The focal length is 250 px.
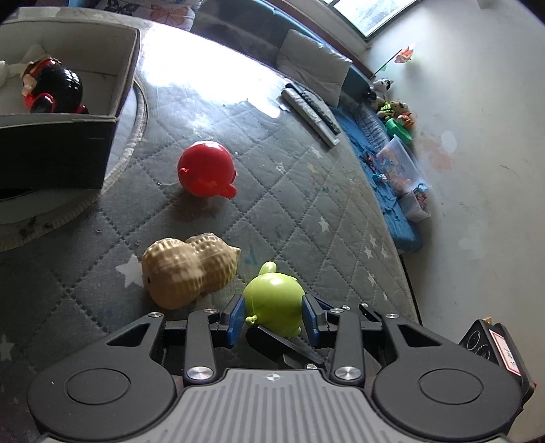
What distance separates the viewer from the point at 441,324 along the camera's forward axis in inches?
58.71

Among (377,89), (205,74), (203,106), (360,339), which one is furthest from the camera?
(377,89)

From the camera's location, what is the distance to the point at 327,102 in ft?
5.545

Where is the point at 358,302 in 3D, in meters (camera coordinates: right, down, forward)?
(0.107, 0.081, 0.306)

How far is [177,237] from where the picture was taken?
0.630 feet

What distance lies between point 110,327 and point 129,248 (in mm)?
59

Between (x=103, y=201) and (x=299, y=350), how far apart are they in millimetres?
176

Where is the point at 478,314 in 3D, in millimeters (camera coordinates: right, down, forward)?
(1416, 518, 1279)

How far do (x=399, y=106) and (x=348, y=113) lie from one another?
484mm

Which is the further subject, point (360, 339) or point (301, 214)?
point (301, 214)

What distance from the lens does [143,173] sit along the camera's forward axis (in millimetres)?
194

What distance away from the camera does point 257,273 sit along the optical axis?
0.228m

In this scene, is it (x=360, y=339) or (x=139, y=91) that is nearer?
(x=360, y=339)

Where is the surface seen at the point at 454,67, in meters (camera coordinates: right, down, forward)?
(1.557, -1.489, 1.373)

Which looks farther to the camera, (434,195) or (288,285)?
(434,195)

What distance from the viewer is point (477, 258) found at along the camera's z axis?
134.6 centimetres

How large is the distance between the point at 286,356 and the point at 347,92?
2268 millimetres

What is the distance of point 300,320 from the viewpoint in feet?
0.514

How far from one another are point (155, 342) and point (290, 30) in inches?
77.51

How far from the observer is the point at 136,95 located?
22.6cm

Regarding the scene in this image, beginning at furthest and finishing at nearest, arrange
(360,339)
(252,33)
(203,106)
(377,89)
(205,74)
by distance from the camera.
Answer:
(377,89)
(252,33)
(205,74)
(203,106)
(360,339)

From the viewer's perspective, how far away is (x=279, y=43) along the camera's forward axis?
55.68 inches

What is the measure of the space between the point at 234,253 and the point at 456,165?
1.998 m
